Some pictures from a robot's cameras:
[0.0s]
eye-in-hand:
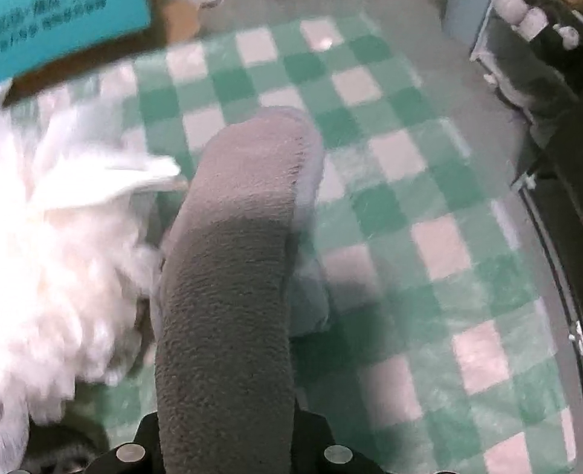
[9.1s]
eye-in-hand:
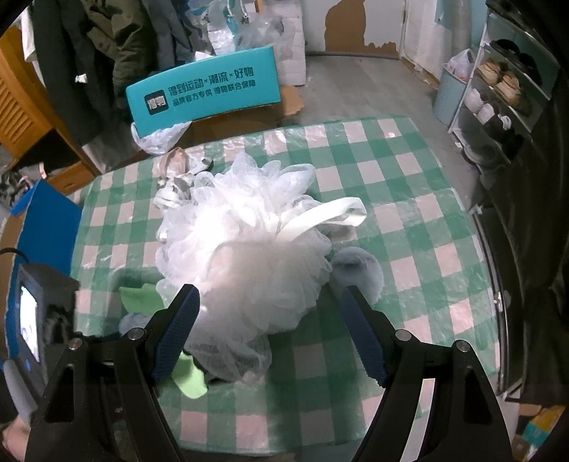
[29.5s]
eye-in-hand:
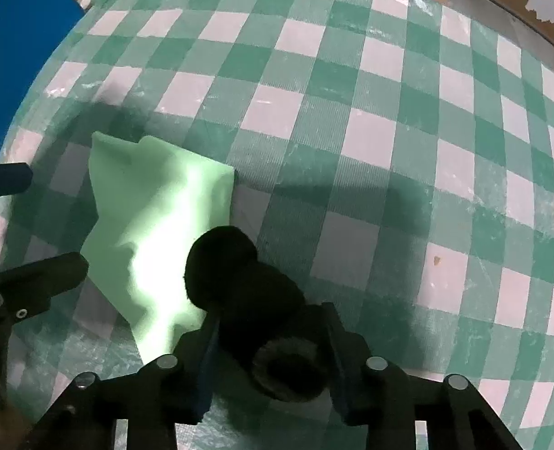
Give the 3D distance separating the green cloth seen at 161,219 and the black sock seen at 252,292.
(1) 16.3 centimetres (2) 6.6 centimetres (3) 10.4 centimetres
(2) 6.6 centimetres

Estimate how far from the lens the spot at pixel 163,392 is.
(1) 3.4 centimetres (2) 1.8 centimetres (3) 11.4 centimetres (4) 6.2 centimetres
(4) 6.2 centimetres

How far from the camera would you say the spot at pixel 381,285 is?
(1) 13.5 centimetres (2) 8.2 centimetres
(1) 13.5 centimetres

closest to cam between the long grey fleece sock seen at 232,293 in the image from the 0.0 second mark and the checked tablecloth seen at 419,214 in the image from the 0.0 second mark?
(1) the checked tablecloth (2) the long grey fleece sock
(2) the long grey fleece sock

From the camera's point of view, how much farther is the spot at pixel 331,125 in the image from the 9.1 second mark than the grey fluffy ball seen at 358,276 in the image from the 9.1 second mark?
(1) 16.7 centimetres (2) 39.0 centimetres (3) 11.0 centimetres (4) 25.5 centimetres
(3) 11.0 centimetres

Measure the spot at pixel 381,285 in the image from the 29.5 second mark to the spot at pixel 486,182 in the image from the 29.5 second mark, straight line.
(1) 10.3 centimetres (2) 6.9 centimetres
(1) 10.3 centimetres

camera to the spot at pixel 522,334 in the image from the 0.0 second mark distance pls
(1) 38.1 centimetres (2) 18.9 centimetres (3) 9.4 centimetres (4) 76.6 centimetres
(2) 18.9 centimetres

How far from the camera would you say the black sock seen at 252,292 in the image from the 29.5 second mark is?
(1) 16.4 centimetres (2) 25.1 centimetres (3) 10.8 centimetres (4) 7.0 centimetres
(3) 10.8 centimetres

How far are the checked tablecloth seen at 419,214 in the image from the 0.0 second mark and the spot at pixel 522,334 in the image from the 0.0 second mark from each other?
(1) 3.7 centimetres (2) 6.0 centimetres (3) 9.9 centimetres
(3) 9.9 centimetres

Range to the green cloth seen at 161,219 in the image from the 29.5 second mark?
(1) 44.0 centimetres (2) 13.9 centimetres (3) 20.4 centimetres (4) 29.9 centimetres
(2) 13.9 centimetres

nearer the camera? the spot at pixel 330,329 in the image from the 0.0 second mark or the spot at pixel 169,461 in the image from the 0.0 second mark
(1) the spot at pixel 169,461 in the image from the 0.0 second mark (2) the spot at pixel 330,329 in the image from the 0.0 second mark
(1) the spot at pixel 169,461 in the image from the 0.0 second mark

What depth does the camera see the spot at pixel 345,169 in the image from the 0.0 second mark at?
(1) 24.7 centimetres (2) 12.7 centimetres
(1) 24.7 centimetres

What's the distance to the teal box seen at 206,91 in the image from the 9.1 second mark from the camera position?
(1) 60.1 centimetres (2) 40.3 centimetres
(2) 40.3 centimetres

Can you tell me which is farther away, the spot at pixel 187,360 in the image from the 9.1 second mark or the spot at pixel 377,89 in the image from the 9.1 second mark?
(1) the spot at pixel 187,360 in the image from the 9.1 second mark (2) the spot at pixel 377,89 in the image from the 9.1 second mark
(2) the spot at pixel 377,89 in the image from the 9.1 second mark

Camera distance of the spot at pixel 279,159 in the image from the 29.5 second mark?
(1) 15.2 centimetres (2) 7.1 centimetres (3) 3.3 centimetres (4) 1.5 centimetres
(1) 15.2 centimetres

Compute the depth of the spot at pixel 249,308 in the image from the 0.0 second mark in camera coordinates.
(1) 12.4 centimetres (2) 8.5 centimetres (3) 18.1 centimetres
(2) 8.5 centimetres

